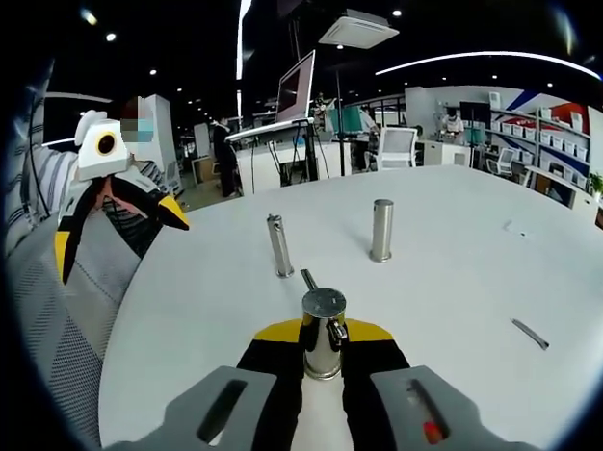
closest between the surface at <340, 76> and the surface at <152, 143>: The surface at <340, 76>
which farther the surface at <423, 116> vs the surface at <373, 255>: The surface at <423, 116>
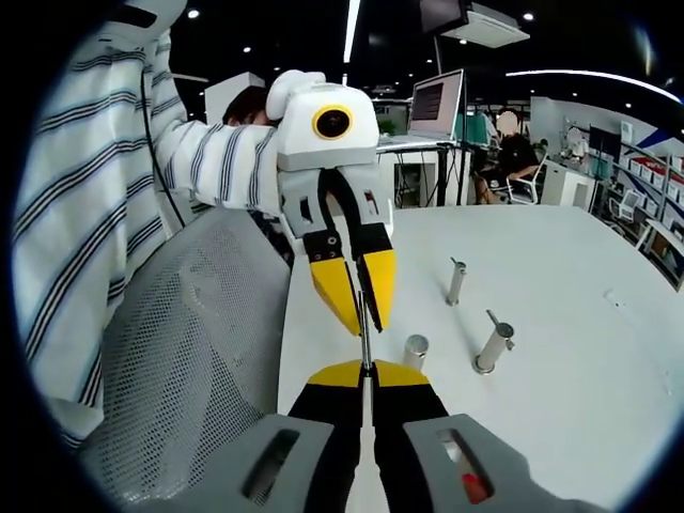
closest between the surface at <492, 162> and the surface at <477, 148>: The surface at <477, 148>
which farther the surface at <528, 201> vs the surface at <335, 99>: The surface at <528, 201>
